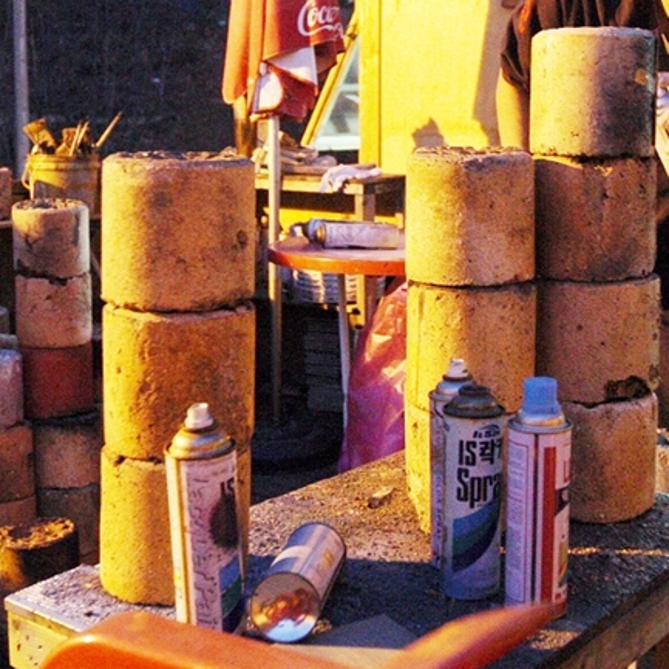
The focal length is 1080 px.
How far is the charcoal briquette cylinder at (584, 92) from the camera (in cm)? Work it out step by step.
Edges: (591, 26), (591, 158)
Actual span ≈ 26.3 cm
Apparent span = 158 − 26 = 132 px
Depth = focal length × actual span ÷ apparent span = 1080 × 26.3 ÷ 132 = 215.2 cm
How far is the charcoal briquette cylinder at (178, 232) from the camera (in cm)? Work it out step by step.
Edges: (178, 154), (178, 311)
Actual span ≈ 27.1 cm
Apparent span = 311 − 154 = 157 px
Depth = focal length × actual span ÷ apparent span = 1080 × 27.1 ÷ 157 = 186.4 cm
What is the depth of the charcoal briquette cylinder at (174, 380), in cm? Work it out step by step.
Edges: (161, 312), (161, 459)
Actual span ≈ 25.4 cm
Apparent span = 459 − 312 = 147 px
Depth = focal length × actual span ÷ apparent span = 1080 × 25.4 ÷ 147 = 186.6 cm
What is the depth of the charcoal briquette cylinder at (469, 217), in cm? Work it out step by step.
Edges: (469, 148), (469, 286)
Actual span ≈ 26.5 cm
Apparent span = 286 − 148 = 138 px
Depth = focal length × actual span ÷ apparent span = 1080 × 26.5 ÷ 138 = 207.4 cm
